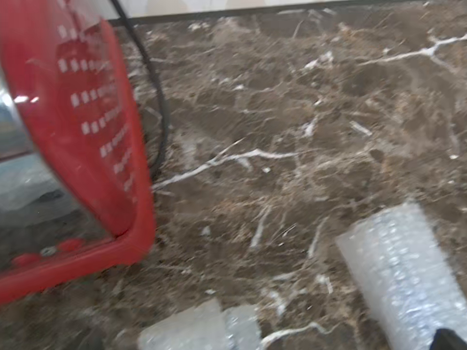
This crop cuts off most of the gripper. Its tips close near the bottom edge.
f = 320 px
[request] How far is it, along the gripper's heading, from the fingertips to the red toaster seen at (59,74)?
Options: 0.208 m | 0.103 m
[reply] 0.103 m
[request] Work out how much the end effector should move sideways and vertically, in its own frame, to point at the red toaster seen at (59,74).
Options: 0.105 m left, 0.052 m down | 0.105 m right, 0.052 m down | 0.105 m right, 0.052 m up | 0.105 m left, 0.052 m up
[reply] 0.105 m left, 0.052 m up
